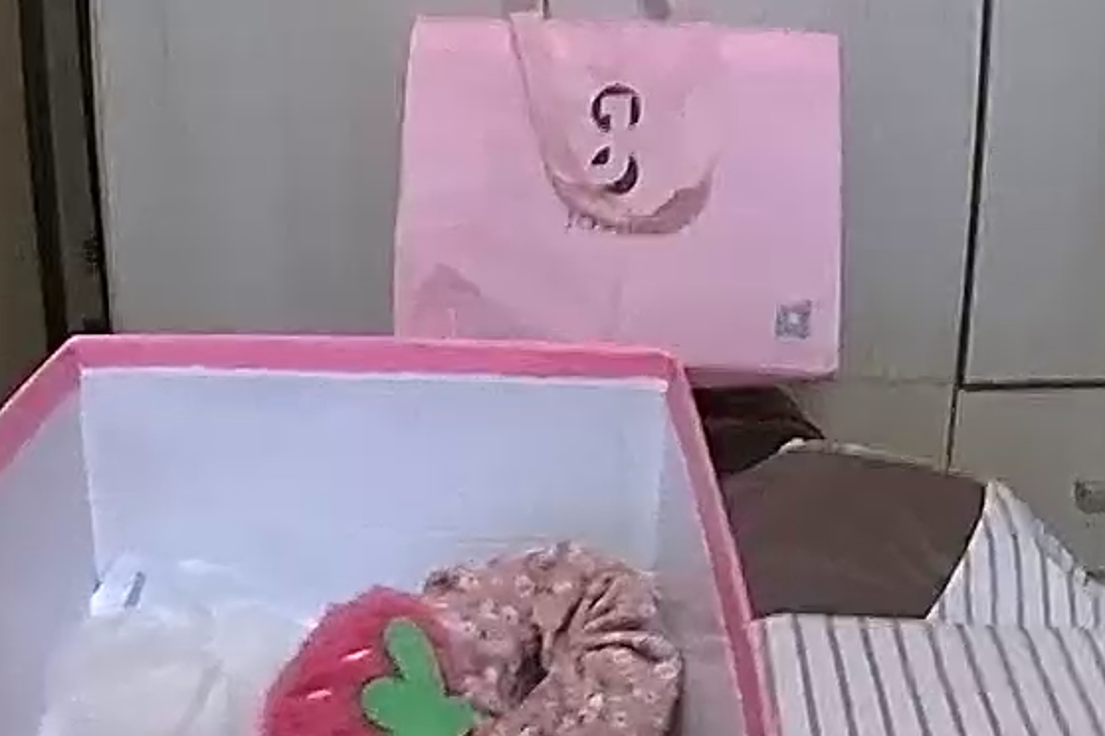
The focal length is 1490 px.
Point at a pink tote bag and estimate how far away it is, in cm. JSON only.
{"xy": [636, 183], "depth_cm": 100.9}
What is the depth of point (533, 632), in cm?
44.0
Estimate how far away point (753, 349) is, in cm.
100.5
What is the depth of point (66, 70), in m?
1.12
